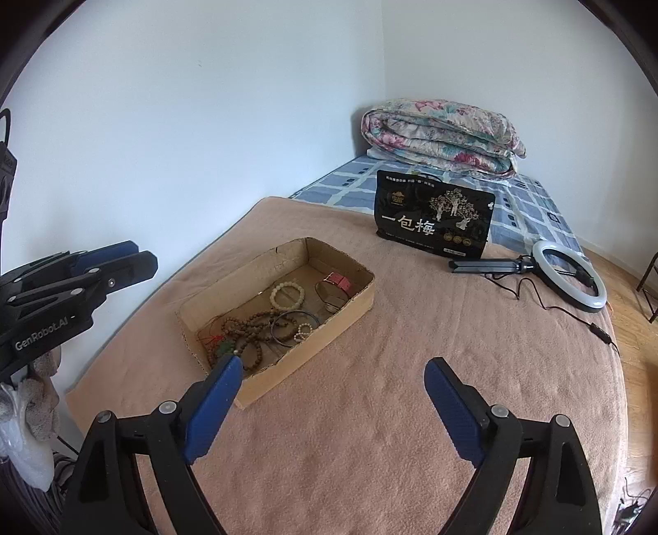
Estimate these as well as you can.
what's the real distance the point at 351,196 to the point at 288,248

My estimate is 38.3 centimetres.

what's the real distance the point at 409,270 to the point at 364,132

My estimate is 84.9 centimetres.

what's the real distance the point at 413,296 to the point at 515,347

My estimate is 19.6 centimetres.

